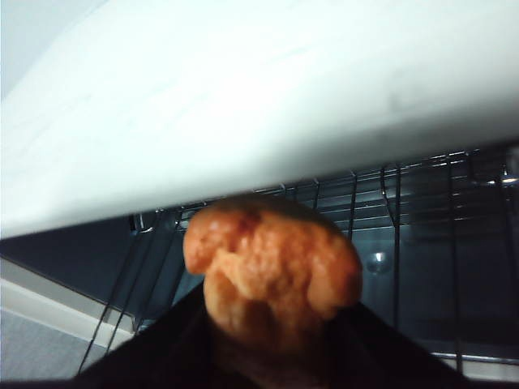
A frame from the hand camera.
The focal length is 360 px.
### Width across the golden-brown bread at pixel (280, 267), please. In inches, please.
1.4 in

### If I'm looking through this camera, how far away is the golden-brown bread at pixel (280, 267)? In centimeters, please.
8.0 cm

